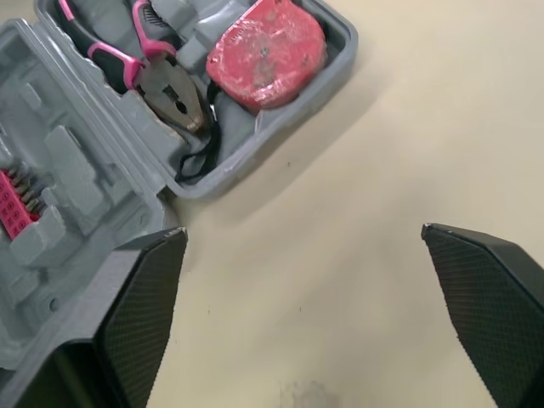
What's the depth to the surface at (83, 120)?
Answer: I'd estimate 21 centimetres.
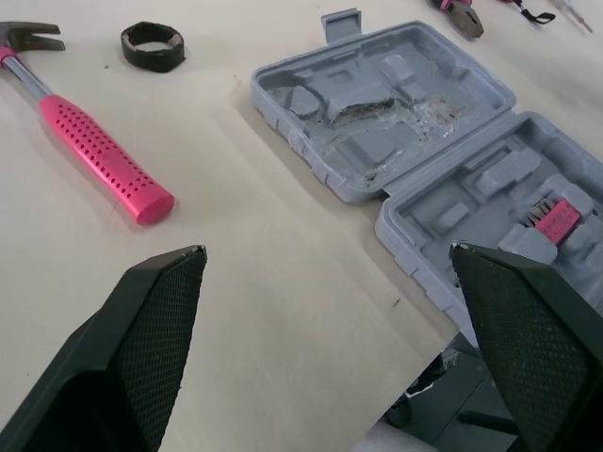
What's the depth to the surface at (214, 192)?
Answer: I'd estimate 22 centimetres.
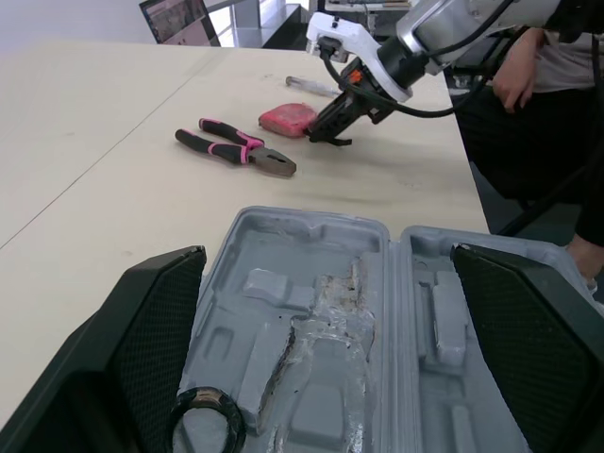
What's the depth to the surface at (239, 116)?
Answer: I'd estimate 48 centimetres.
